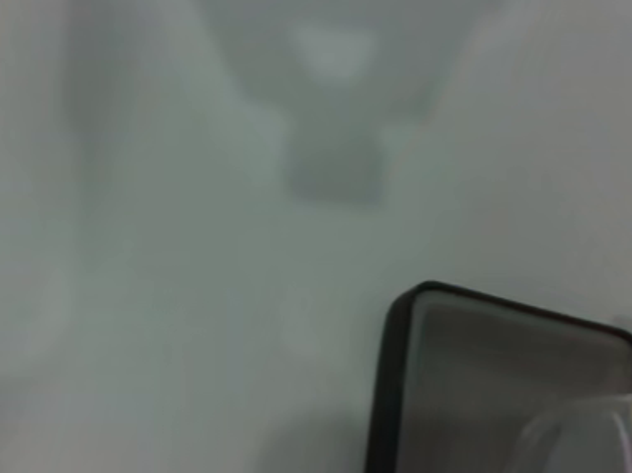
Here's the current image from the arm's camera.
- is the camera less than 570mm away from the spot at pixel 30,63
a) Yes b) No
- a) Yes
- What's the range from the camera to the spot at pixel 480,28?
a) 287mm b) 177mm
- a) 287mm
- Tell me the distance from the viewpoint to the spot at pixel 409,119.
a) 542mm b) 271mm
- b) 271mm
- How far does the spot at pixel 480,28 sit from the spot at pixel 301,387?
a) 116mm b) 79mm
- a) 116mm
